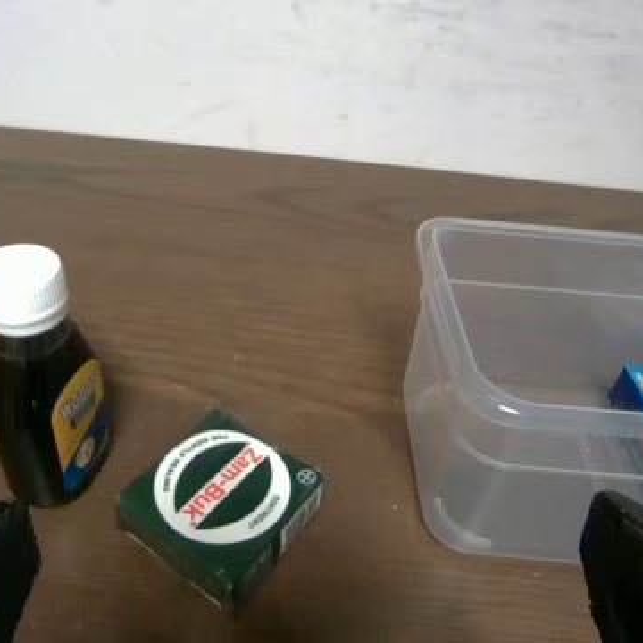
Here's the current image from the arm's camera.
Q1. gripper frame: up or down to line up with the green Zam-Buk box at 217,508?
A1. down

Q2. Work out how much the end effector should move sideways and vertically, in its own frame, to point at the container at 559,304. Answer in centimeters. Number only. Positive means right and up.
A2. 14.2, -5.5

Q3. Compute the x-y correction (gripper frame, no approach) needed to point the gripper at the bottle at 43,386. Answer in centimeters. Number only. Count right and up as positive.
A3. -9.3, -4.4

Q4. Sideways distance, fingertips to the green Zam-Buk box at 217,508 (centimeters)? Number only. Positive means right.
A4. -3.1

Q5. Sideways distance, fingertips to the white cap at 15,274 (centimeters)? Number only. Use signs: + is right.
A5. -9.7

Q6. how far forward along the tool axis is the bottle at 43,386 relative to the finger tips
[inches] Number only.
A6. 4.4

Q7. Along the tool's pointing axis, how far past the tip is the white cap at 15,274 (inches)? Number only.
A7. 4.6

